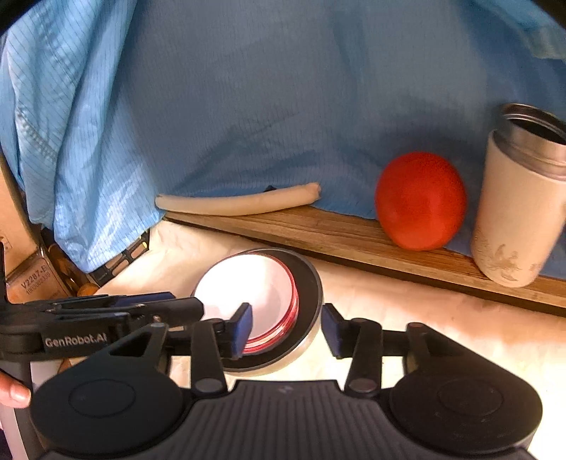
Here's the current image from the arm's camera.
Where in the image can you see the wooden ledge? -> column 354, row 234
What's the as-the-crow-flies distance from the spot at pixel column 438, row 52 to the red ball @ column 421, row 202? -> 9.8 centimetres.
I'd like the distance from the camera to the spot at pixel column 400, row 87. -> 13.8 centimetres.
